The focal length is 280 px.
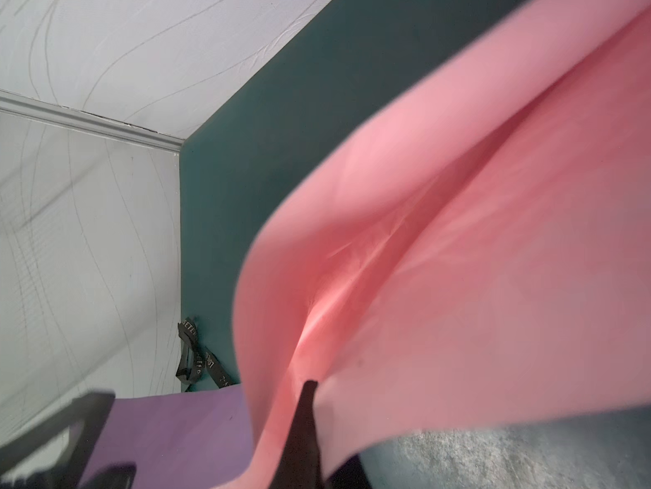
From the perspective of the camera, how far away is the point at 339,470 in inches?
2.55

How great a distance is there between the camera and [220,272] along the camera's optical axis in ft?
1.855

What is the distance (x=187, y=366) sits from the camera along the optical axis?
64.9 cm

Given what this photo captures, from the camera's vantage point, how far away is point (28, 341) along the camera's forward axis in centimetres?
52.2

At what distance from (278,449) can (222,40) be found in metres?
0.545

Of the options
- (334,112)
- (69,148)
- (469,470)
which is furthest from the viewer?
(69,148)

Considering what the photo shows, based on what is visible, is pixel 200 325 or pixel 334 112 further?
pixel 200 325

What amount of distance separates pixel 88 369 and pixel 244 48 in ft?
2.254

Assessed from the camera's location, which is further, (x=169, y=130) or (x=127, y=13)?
(x=169, y=130)

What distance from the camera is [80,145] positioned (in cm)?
60.0

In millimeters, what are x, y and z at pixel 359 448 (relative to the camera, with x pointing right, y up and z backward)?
(8, -47, -71)

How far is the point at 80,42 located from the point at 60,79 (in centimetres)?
12.7

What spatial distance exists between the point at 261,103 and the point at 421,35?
294mm

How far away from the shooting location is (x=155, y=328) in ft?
2.215

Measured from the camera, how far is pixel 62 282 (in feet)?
1.845

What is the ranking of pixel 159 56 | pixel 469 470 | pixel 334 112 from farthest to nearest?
pixel 159 56 → pixel 334 112 → pixel 469 470

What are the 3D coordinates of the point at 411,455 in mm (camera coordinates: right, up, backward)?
(83, -191, -280)

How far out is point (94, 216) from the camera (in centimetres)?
60.9

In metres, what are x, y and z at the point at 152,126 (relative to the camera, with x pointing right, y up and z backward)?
(-0.431, 0.275, -0.667)

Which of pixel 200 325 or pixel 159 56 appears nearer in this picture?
pixel 159 56

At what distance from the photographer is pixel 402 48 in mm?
299

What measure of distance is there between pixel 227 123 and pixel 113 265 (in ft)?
1.335

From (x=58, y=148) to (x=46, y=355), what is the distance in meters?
0.404
